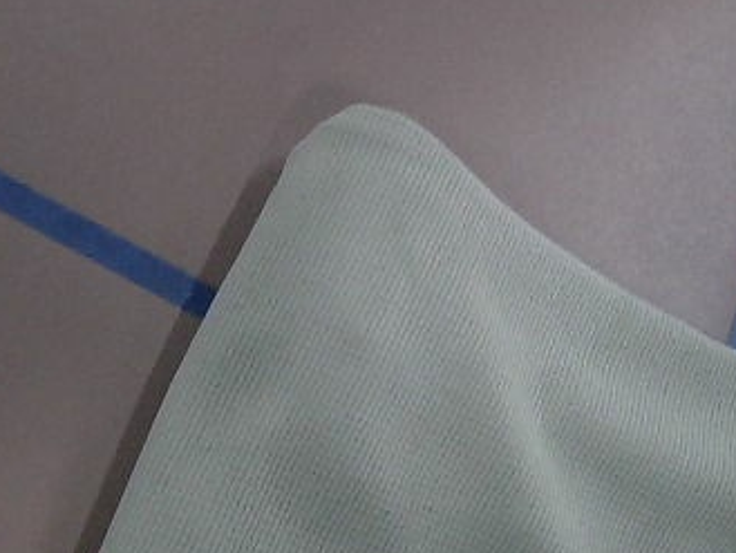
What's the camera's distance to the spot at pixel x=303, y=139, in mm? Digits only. 316
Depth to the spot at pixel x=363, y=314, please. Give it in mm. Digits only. 291
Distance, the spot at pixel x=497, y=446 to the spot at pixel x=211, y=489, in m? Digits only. 0.082
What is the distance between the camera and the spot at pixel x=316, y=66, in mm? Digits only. 325
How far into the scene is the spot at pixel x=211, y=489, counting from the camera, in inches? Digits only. 10.6
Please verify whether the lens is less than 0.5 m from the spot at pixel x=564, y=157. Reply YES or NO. YES
